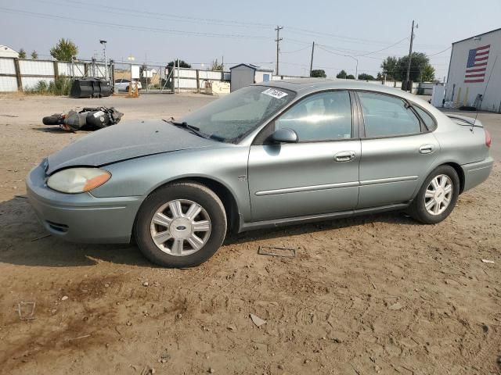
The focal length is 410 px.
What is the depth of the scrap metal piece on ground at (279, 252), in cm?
381.4
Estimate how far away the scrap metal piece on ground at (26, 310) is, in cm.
270.5
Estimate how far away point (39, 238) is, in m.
3.771
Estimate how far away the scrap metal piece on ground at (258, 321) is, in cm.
275.2
